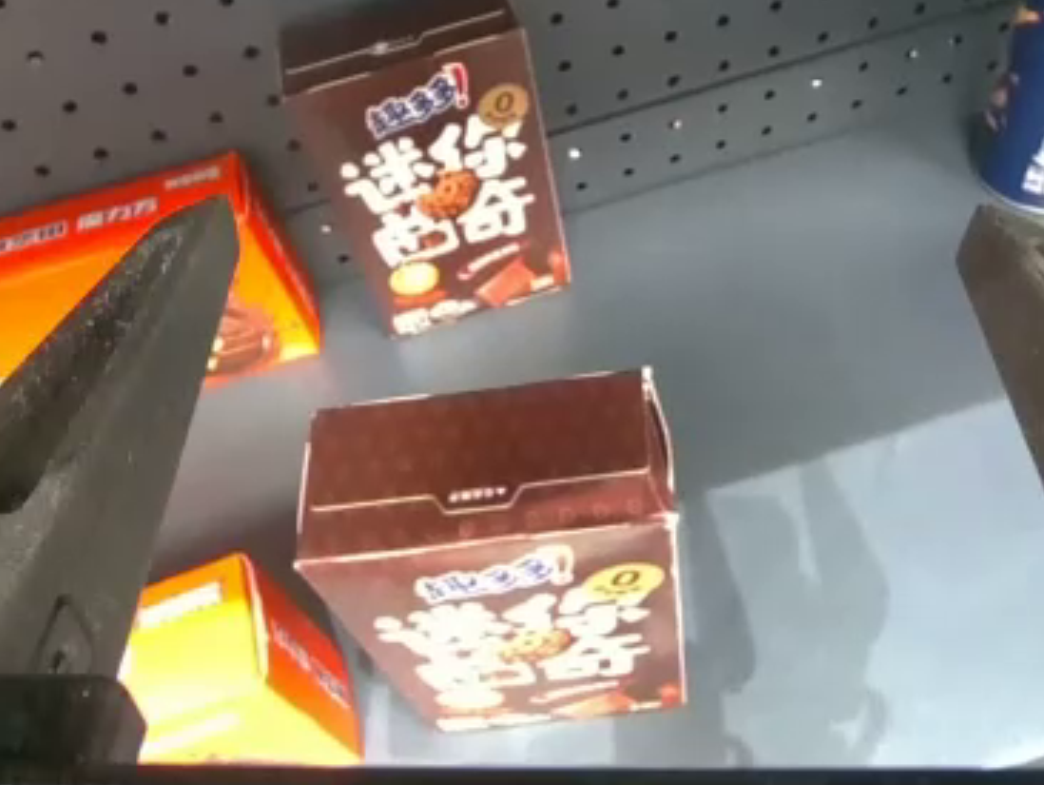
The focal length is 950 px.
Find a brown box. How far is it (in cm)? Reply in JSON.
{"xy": [489, 498], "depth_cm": 21.7}
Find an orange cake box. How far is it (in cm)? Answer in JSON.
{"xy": [235, 677], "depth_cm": 25.2}
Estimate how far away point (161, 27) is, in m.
0.356
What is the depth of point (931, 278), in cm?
42.9
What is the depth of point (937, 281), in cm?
42.8
